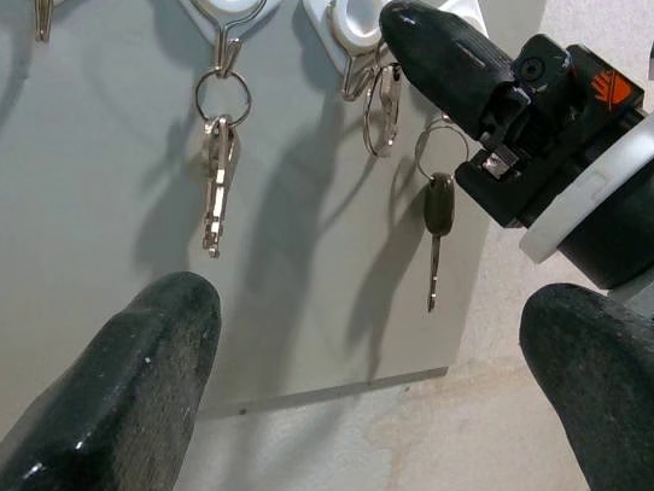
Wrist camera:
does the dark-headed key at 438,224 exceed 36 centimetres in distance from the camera Nope.
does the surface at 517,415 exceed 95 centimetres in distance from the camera Nope.
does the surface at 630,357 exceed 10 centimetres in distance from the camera Nope.
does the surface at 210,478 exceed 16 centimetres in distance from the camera Yep.
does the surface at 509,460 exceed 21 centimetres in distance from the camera Yep.
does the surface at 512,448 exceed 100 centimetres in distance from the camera Nope.
